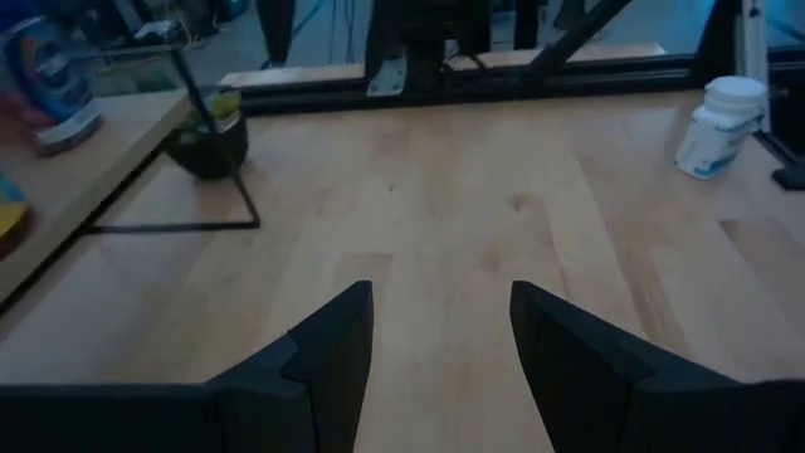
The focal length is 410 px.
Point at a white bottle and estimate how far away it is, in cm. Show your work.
Position in the image: (727, 117)
Opposite edges: (693, 112), (744, 138)
Size in pixels = sqrt((744 - 693)^2 + (138 - 112)^2) = 57 px
Real size: about 4.8 cm
Depth = focal length * real size / size in pixels = 410 * 4.8 / 57 = 34.5 cm
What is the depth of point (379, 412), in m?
0.26
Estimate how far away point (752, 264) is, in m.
0.31
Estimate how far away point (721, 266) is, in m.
0.32
